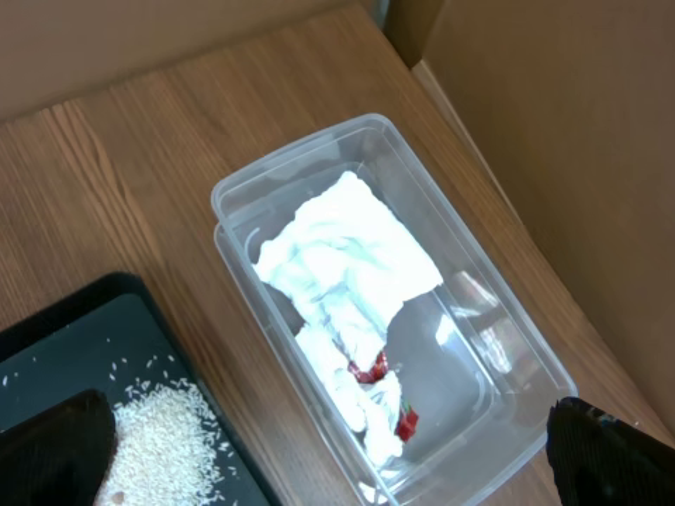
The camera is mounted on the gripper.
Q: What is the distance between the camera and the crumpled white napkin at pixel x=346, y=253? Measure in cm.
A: 44.9
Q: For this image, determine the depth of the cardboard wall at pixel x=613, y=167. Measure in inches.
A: 17.0
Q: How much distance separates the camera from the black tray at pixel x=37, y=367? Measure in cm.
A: 38.9
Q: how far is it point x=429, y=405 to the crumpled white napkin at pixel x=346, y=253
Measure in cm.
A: 17.2
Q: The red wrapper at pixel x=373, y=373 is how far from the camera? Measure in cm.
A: 41.1
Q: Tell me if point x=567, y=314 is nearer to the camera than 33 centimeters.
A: No
